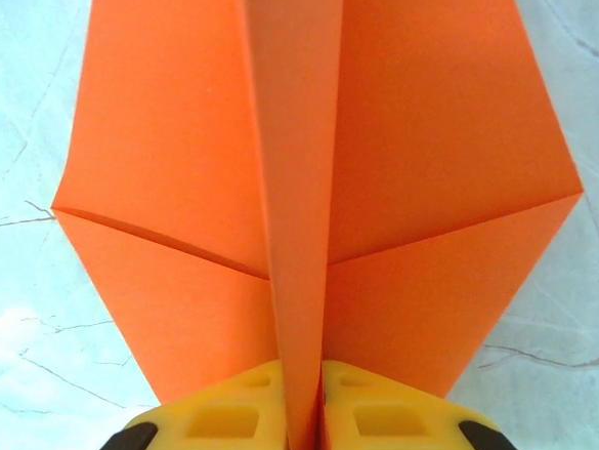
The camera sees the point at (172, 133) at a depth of 8 cm.
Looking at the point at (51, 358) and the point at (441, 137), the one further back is the point at (51, 358).
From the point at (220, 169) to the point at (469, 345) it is 6 cm.
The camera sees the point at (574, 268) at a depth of 8 cm.
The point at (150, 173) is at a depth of 9 cm.
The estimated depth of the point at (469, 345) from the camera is 8 cm.
